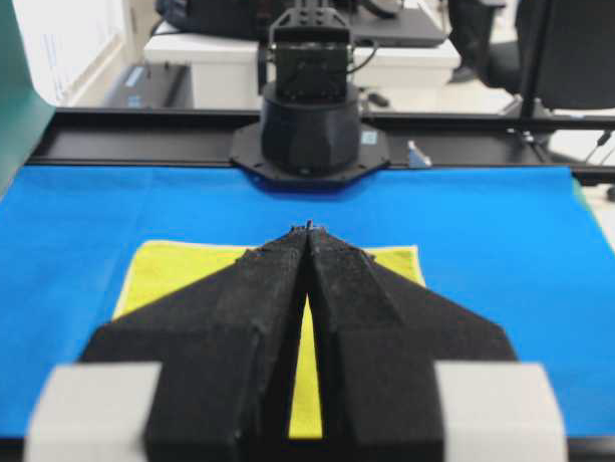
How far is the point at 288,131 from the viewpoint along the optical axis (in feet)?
2.399

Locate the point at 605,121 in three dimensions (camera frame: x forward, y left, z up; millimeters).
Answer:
(892, -417, 154)

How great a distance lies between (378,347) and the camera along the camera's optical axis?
0.077 m

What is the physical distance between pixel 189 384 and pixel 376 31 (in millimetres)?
1452

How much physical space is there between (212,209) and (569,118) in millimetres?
533

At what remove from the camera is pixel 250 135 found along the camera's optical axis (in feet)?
2.730

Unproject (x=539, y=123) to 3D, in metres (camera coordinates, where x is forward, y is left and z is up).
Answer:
(0.898, -0.326, 0.152)

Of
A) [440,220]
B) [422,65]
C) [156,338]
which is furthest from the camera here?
[422,65]

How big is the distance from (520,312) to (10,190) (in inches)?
22.32

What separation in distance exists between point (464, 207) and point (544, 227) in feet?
0.285

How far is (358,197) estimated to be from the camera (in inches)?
28.61

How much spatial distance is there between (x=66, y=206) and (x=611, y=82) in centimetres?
138.3

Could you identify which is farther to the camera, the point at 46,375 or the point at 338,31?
the point at 338,31

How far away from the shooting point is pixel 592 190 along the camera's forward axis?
2.580 ft

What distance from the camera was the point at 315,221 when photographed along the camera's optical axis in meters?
0.684

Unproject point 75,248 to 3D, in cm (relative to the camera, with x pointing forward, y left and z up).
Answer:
(63.3, 23.1, -1.8)

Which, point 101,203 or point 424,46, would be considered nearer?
point 101,203

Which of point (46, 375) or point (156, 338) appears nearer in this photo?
point (156, 338)

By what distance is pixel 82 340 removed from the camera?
20.56 inches

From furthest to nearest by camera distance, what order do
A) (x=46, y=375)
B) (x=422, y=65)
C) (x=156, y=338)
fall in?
(x=422, y=65) > (x=46, y=375) > (x=156, y=338)

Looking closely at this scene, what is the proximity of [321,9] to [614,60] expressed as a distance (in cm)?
111.2

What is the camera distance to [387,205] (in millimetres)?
712

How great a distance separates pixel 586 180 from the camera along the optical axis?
788mm
